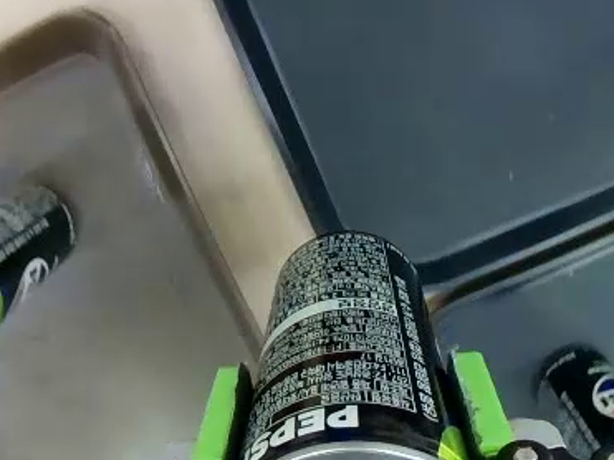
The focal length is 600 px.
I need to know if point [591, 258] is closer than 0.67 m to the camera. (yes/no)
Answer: yes
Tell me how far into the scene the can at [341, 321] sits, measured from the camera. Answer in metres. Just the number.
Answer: 0.135
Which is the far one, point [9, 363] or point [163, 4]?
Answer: point [9, 363]
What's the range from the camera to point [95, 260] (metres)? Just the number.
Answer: 0.319
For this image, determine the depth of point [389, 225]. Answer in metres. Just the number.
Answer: 0.316
